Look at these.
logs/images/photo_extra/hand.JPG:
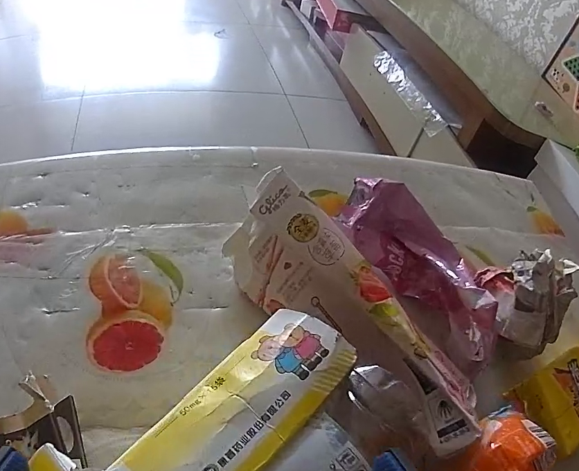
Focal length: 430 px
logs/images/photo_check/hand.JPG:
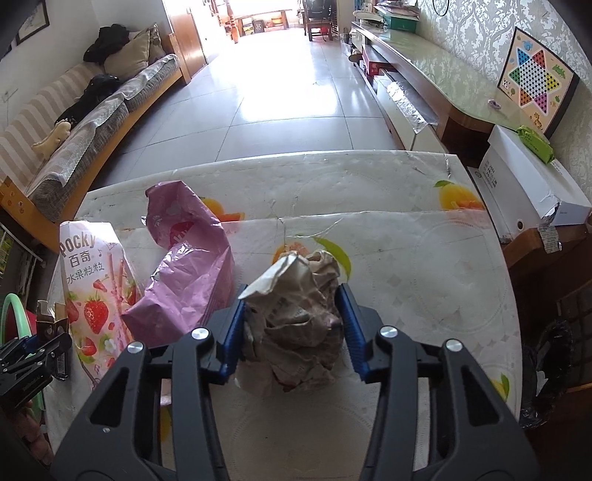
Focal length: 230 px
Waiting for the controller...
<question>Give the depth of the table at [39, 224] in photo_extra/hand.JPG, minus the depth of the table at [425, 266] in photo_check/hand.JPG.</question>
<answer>9.9 cm</answer>
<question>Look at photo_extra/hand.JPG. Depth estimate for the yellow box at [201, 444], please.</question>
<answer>13.6 cm</answer>
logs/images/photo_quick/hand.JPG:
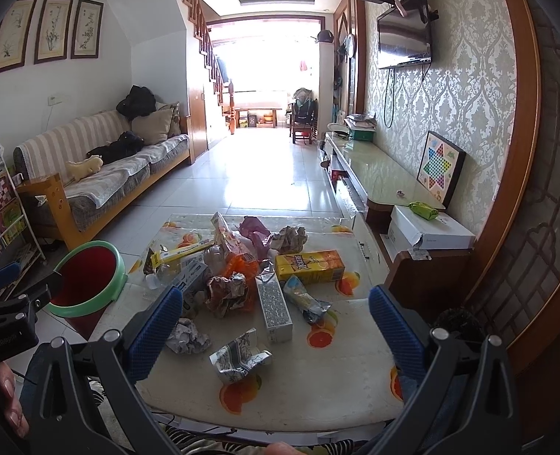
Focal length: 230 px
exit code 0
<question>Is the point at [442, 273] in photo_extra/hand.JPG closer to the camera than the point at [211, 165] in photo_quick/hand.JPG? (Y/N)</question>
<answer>Y</answer>
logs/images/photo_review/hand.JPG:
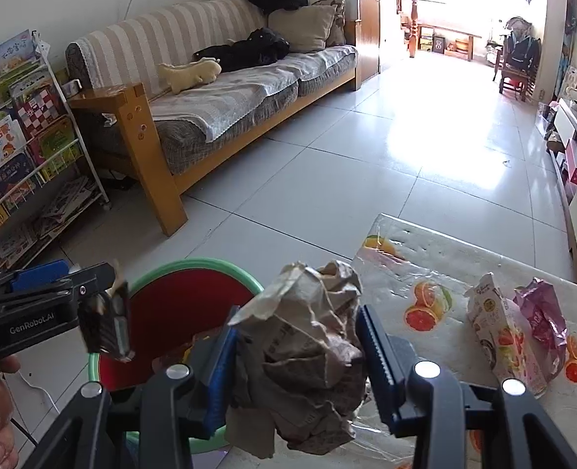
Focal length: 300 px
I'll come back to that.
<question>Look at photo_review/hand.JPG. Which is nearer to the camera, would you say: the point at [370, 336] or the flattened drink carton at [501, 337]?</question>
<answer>the point at [370, 336]</answer>
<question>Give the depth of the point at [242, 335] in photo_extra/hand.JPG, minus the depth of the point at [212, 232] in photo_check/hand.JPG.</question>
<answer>8.8 cm</answer>
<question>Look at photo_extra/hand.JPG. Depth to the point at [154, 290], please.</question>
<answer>23.0 cm</answer>
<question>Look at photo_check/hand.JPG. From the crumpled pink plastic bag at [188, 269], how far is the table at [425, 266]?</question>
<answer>15.7 cm</answer>
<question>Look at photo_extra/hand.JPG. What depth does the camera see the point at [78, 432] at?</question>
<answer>16.5 cm</answer>
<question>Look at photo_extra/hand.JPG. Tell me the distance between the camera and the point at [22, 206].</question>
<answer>24.8 cm</answer>
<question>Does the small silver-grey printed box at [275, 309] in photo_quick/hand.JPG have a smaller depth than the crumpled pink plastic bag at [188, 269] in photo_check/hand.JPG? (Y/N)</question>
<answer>N</answer>
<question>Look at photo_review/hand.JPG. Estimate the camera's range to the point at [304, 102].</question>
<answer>157.5 cm</answer>
